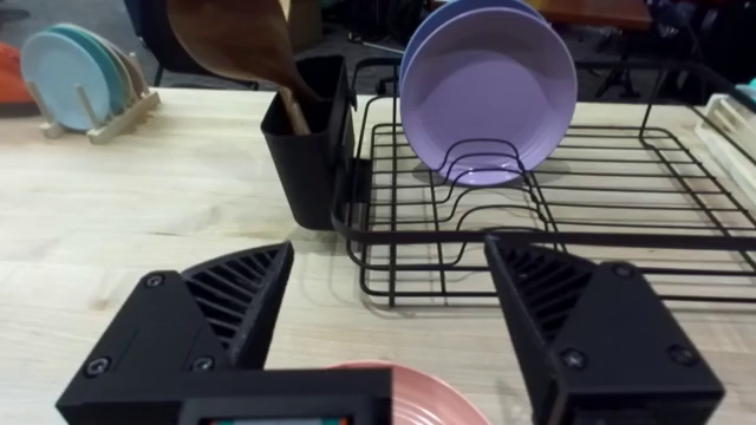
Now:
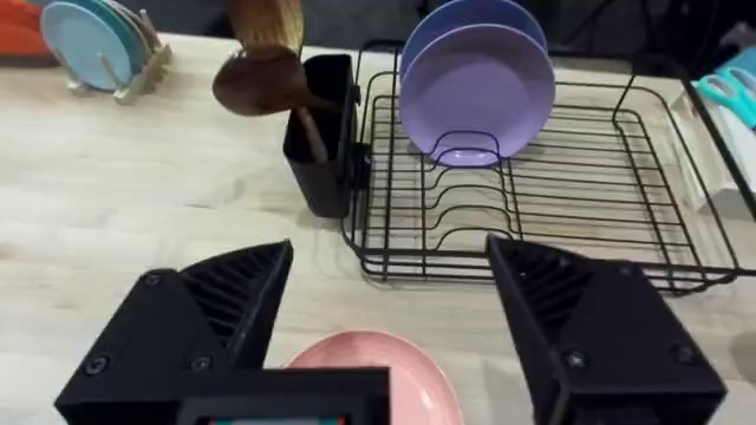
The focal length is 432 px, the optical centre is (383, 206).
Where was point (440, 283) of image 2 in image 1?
[461, 309]
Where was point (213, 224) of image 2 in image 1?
[178, 252]
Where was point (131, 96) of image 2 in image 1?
[108, 135]
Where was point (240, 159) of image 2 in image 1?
[220, 187]
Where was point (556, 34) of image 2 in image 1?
hidden
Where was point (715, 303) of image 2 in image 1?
out of view
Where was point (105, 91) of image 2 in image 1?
[81, 132]
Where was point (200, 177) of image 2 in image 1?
[170, 205]
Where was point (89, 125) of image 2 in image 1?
[55, 163]
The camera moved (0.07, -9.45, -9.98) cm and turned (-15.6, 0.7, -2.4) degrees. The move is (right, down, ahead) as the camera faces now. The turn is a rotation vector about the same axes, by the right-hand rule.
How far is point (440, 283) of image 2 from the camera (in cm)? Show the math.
Same point in image 1: (461, 309)
Lens distortion: small
With the camera's turn undone = (461, 309) rotated by (15.6, -0.7, 2.4) degrees = (452, 192)
Shift in y = 192 − 283 = -91 px
Pixels from centre = 192 − 206 = -14 px
Depth = (focal length × move down − pixels from centre × move ahead) ÷ shift = (432 × (-9.45) − (-14) × (-9.98)) ÷ (-91) = (-4082.4 − 139.72) ÷ (-91) = -4222.12 ÷ (-91) = 46.4 cm
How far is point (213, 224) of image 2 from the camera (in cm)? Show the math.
Same point in image 1: (178, 252)
Lens distortion: small
With the camera's turn undone = (178, 252) rotated by (15.6, -0.7, 2.4) degrees = (170, 125)
Shift in y = 125 − 224 = -99 px
Pixels from centre = 125 − 206 = -81 px
Depth = (focal length × move down − pixels from centre × move ahead) ÷ shift = (432 × (-9.45) − (-81) × (-9.98)) ÷ (-99) = (-4082.4 − 808.38) ÷ (-99) = -4890.78 ÷ (-99) = 49.4 cm
